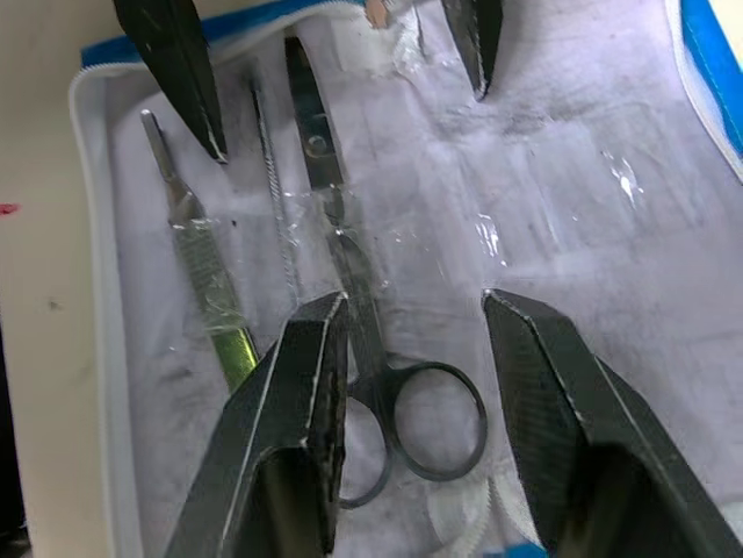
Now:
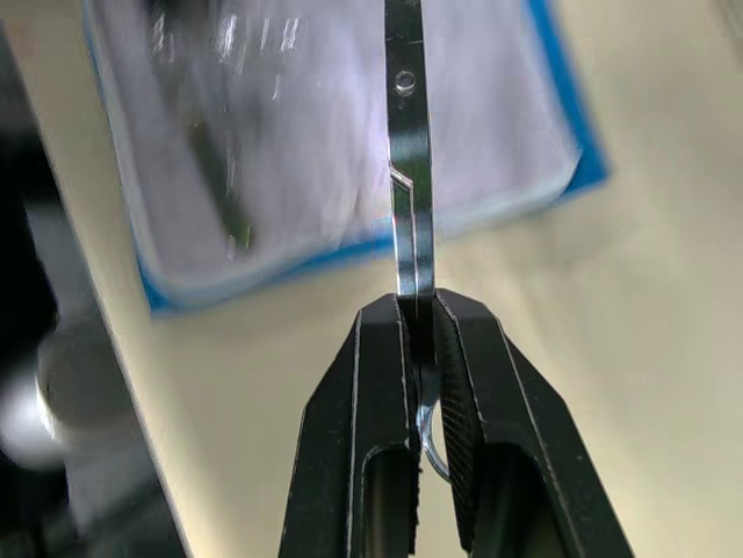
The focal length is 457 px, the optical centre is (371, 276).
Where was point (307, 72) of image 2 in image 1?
[419, 203]
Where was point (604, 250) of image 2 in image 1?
out of view
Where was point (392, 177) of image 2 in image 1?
moved
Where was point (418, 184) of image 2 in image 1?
moved
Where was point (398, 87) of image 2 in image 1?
moved
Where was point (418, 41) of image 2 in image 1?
on the gripper
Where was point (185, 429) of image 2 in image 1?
out of view
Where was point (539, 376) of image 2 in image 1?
on the gripper
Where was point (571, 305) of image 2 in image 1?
out of view
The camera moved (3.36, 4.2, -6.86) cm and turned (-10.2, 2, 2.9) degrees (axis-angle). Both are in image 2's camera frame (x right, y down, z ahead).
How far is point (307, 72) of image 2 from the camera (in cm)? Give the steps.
Same point in image 1: (419, 203)
Lens distortion: small
Without the rotation = (419, 203) rotated by (10.2, -2, -2.9) degrees = (399, 114)
Shift in x = 399 - 307 = 92 px
Pixels from centre = 399 - 371 = 28 px
Depth = (focal length * move right - pixels from centre * move ahead) / shift = (457 * 3.36 - 28 * (-6.86)) / 92 = (1535.52 - (-192.08)) / 92 = 1727.6 / 92 = 18.8 cm
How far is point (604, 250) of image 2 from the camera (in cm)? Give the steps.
Same point in image 1: out of view, so can't triangulate
Depth: about 18.3 cm
